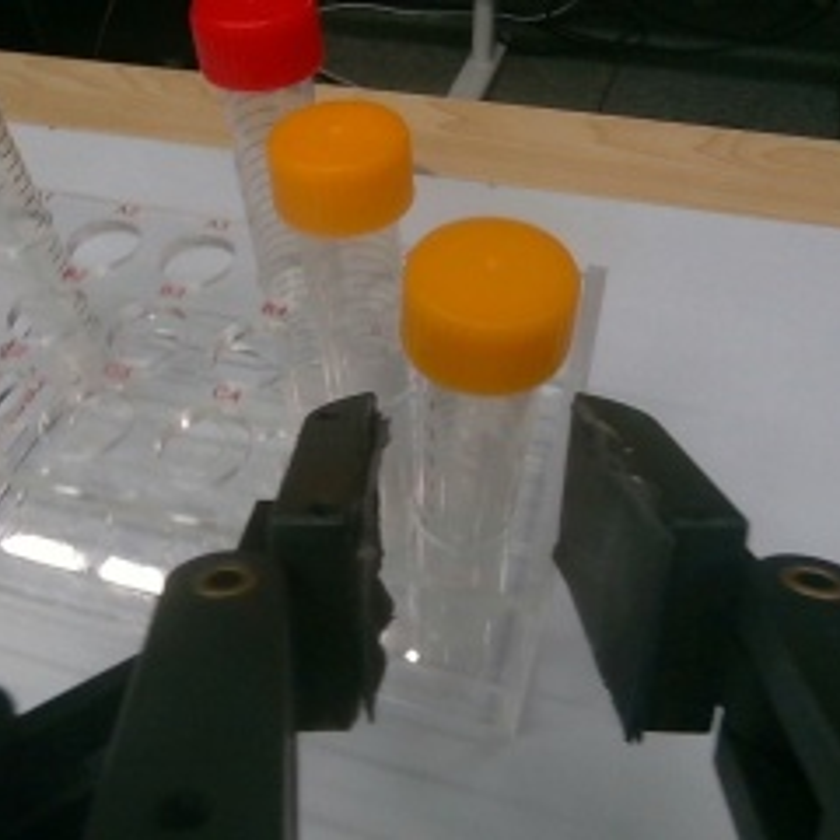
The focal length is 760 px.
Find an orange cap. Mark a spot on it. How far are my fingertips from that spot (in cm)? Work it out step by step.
Where the fingertips would meet: at (457, 463), depth ≈ 11.2 cm
Orange cap: at (488, 306), depth ≈ 8.6 cm
Forward = object depth - fingertip depth = 8.6 - 11.2 = -2.6 cm
Right of the fingertips ≈ 0.1 cm
Down from the fingertips ≈ -1.9 cm
Distance = √(forward² + right² + down²) = √((-2.6)² + 0.1² + (-1.9)²) = 3.2 cm
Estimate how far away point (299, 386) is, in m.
0.146
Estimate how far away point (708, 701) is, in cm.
7.8
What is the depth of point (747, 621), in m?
0.070
